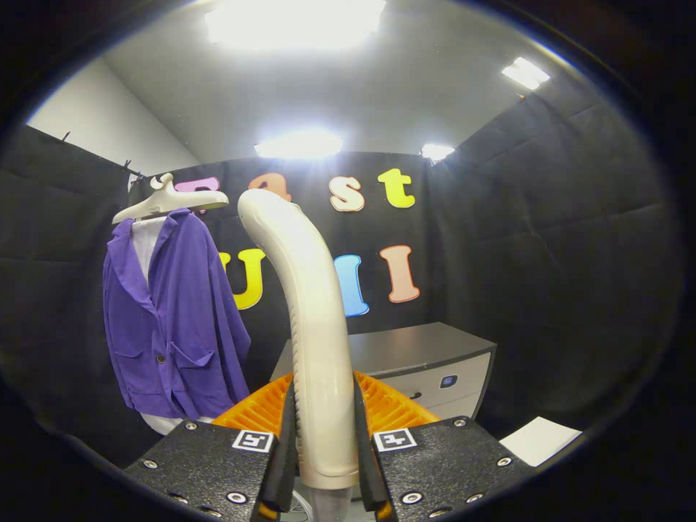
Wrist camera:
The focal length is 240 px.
depth reading for the low grey cabinet @ (425, 362) (inches)	16.6
depth reading for the surface at (130, 201) (inches)	37.3
distance camera to the surface at (299, 337) (inches)	4.6
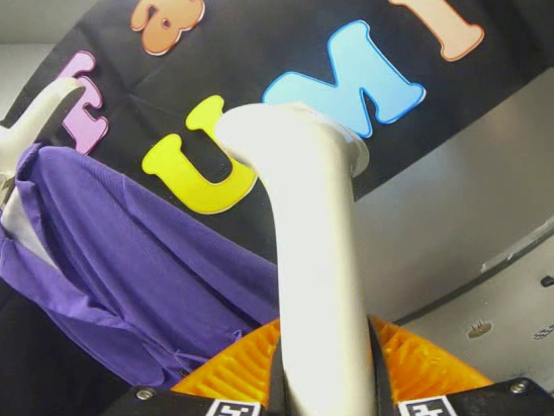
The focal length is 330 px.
depth reading for the purple garment @ (125, 255) (inches)	14.1
depth reading for the garment steamer @ (317, 255) (inches)	4.9
distance camera to the surface at (184, 40) (inches)	30.5
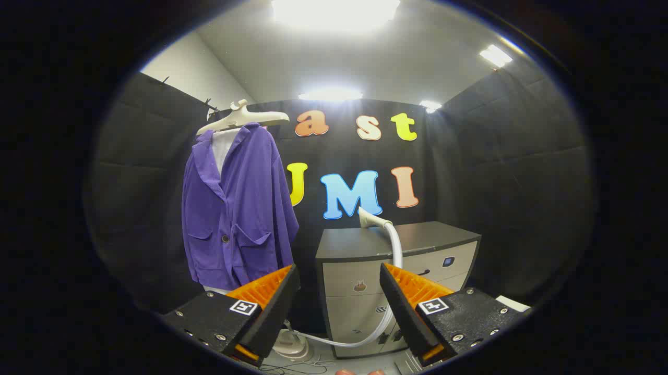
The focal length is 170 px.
depth reading for the surface at (391, 270) (inches)	4.9
depth reading for the surface at (338, 298) (inches)	15.1
distance camera to the surface at (197, 168) (inches)	14.3
